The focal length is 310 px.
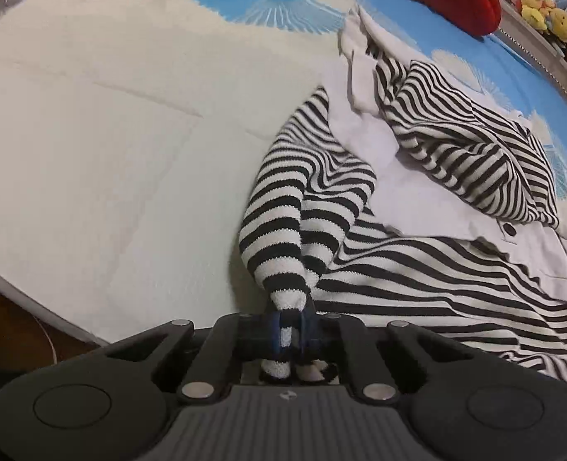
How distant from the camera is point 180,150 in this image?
0.737 ft

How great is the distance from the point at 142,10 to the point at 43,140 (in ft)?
0.75

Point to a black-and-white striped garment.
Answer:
(443,272)

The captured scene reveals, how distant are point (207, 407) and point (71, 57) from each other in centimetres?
36.0

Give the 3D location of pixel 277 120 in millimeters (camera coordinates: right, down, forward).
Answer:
(-6, -97, 262)

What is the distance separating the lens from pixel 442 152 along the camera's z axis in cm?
28.8

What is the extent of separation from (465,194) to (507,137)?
0.556 ft

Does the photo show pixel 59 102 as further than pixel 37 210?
Yes

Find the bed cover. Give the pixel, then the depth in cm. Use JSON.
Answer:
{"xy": [90, 135], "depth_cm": 20.9}

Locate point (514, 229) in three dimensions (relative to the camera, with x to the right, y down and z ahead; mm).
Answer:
(277, 0, 297)

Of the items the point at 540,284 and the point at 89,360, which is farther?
the point at 540,284

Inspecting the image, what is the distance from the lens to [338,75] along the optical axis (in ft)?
1.04

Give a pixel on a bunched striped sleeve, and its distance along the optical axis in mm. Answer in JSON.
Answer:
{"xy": [278, 231], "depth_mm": 166}

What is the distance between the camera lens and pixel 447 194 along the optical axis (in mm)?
283

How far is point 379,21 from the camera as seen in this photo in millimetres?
453

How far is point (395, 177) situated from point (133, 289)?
23.4 centimetres

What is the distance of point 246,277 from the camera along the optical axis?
19.8cm

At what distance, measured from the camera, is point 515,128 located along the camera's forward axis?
363 mm

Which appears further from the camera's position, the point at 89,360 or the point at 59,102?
the point at 59,102

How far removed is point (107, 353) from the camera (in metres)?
0.07
